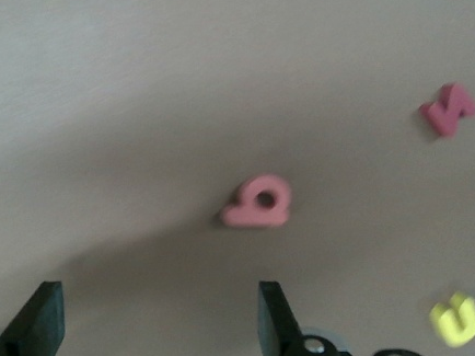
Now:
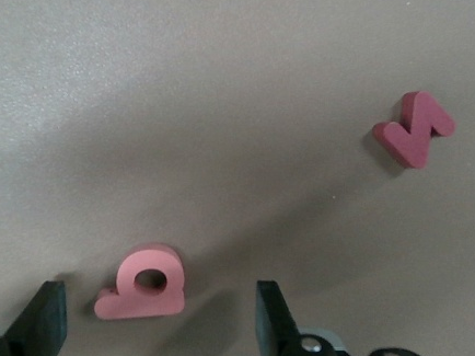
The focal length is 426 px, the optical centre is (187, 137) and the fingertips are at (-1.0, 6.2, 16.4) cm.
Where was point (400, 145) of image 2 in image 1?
[438, 120]
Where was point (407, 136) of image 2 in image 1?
[444, 115]
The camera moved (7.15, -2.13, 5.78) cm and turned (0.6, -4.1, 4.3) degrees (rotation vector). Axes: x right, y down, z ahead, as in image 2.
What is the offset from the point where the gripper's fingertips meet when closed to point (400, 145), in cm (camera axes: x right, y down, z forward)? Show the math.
In image 1: (438, 120)
Lens distortion: small
With the camera's turn undone = (438, 120) rotated by (-0.6, 4.1, -4.3) degrees = (479, 103)
Shift in x = 479 − 400 = 79 px
Pixels from centre = 479 − 187 = 292 px
Depth = (focal length × move right − pixels from centre × move ahead) / shift = (426 × 7.15 − 292 × 5.78) / 79 = (3045.9 − 1687.76) / 79 = 1358.14 / 79 = 17.2 cm
Right of the camera = (x − centre x) × depth / focal length = (400 − 187) × 17.2 / 426 = 8.6 cm
Down from the camera = (y − centre y) × depth / focal length = (145 − 137) × 17.2 / 426 = 0.3 cm
From the fingertips = (right, down, depth) − fingertips = (8.6, 0.3, 17.2) − (-1.0, 6.2, 16.4) = (9.6, -5.9, 0.8) cm
Between the fingers? no
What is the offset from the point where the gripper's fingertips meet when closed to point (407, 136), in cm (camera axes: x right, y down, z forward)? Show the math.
In image 1: (444, 115)
Lens distortion: small
With the camera's turn undone = (444, 115) rotated by (-0.6, 4.1, -4.3) degrees = (485, 97)
Shift in x = 485 − 407 = 78 px
Pixels from centre = 485 − 187 = 298 px
Depth = (focal length × move right − pixels from centre × move ahead) / shift = (426 × 7.15 − 298 × 5.78) / 78 = (3045.9 − 1722.44) / 78 = 1323.46 / 78 = 17.0 cm
Right of the camera = (x − centre x) × depth / focal length = (407 − 187) × 17.0 / 426 = 8.8 cm
Down from the camera = (y − centre y) × depth / focal length = (136 − 137) × 17.0 / 426 = 0.0 cm
From the fingertips = (right, down, depth) − fingertips = (8.8, 0.0, 17.0) − (-1.0, 6.2, 16.4) = (9.8, -6.2, 0.6) cm
Between the fingers? no
